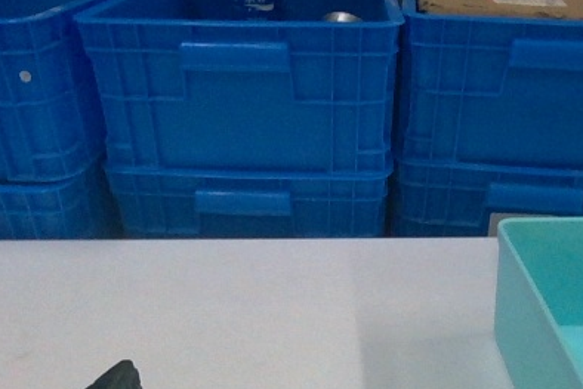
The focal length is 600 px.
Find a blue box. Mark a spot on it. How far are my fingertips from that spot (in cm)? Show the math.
Where the fingertips would meet: pixel (391, 369), depth ≈ 10.0 cm
Blue box: pixel (204, 92), depth ≈ 59.3 cm
Ahead = object depth - fingertip depth = 59.3 - 10.0 = 49.3 cm
Right of the fingertips ≈ -14.2 cm
Down from the fingertips ≈ -16.4 cm
Straight-line distance = sqrt(ahead^2 + right^2 + down^2) = sqrt(49.3^2 + (-14.2)^2 + (-16.4)^2) = 53.9 cm
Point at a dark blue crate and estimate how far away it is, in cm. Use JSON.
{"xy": [497, 89], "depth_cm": 61.9}
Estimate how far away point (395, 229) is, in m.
0.73
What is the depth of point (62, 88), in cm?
57.7
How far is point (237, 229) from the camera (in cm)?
67.2
